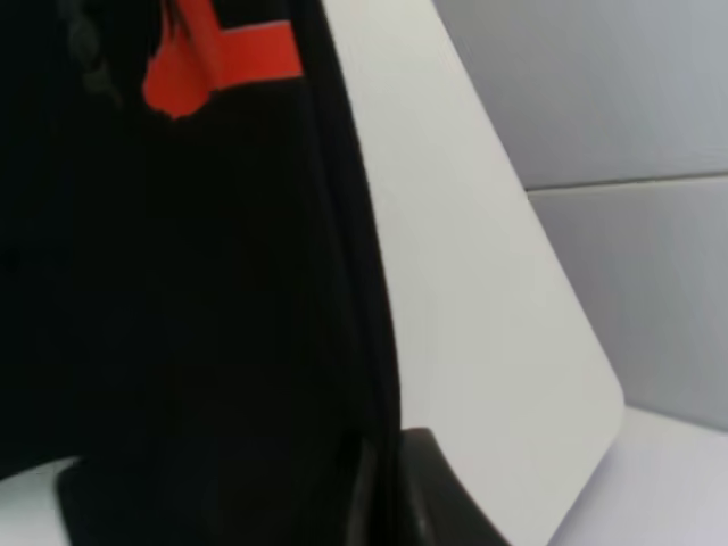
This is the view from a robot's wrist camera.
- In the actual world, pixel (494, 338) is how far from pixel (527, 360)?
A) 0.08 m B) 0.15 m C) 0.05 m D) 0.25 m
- C
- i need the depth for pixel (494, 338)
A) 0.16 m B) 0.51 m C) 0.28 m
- B
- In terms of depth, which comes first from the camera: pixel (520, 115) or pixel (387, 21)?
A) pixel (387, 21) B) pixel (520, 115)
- A
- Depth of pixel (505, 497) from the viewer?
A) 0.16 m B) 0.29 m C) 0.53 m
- C
